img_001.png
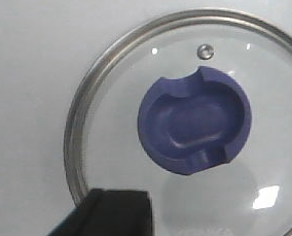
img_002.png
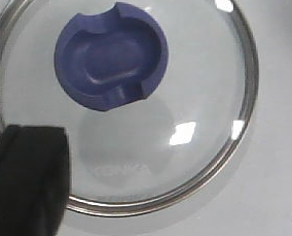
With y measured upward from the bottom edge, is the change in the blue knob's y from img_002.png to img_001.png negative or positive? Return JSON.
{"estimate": "negative"}
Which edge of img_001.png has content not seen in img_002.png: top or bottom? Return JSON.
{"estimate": "top"}
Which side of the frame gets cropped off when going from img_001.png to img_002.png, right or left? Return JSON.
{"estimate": "left"}
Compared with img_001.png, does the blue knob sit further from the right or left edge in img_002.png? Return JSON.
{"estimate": "right"}
